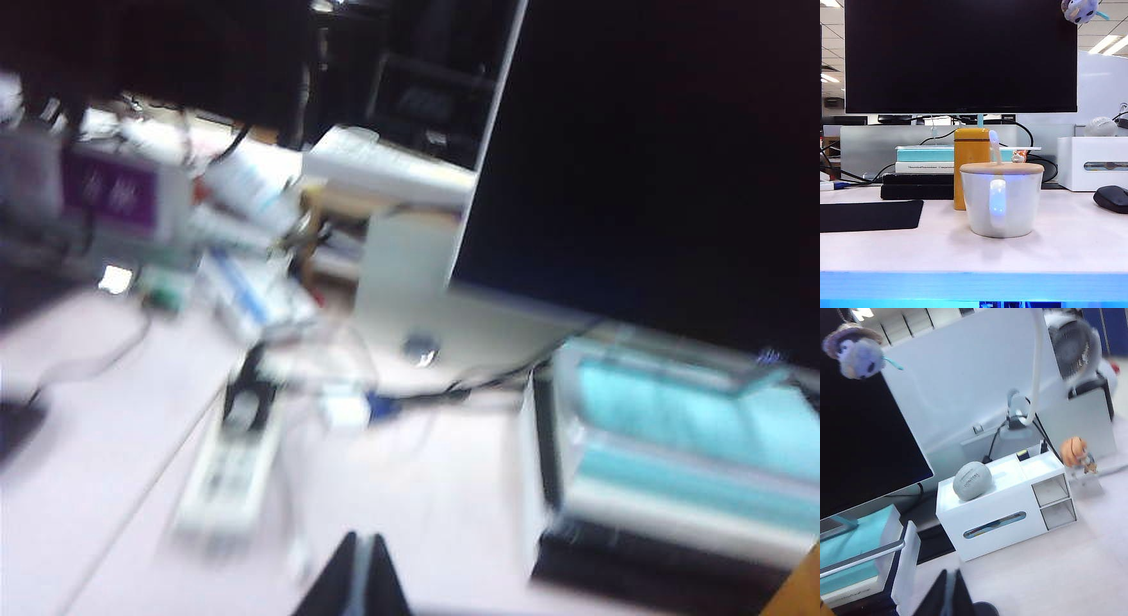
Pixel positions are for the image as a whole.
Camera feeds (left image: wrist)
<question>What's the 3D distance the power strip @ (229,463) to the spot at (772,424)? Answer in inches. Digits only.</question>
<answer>18.5</answer>
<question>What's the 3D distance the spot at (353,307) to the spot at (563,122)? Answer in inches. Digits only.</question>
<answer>16.7</answer>
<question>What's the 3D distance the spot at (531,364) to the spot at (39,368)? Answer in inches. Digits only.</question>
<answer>20.0</answer>
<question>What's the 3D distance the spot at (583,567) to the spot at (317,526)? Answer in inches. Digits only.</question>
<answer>8.3</answer>
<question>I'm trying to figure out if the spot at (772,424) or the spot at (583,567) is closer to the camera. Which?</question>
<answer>spot at (583,567)</answer>
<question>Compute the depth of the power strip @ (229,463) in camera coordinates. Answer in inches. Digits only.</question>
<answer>18.2</answer>
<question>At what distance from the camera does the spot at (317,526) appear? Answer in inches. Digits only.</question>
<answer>18.5</answer>
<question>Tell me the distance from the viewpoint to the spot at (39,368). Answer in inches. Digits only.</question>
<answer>22.1</answer>
